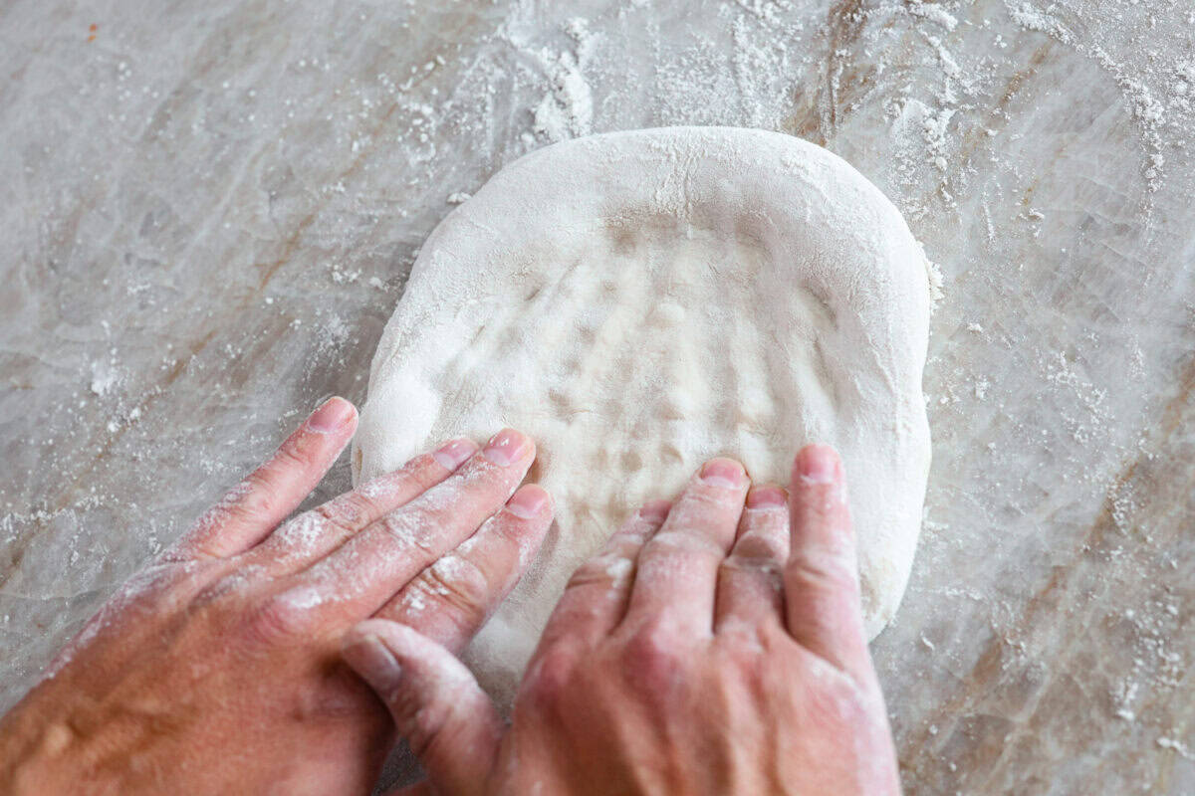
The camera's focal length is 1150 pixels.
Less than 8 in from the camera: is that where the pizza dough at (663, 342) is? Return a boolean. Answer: false
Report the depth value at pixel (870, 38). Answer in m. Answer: about 0.482 m
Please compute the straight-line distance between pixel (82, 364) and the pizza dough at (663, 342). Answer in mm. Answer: about 254 mm
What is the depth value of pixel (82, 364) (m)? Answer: about 0.487 m
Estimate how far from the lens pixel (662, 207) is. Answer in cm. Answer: about 41.7 cm
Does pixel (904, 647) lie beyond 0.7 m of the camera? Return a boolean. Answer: false
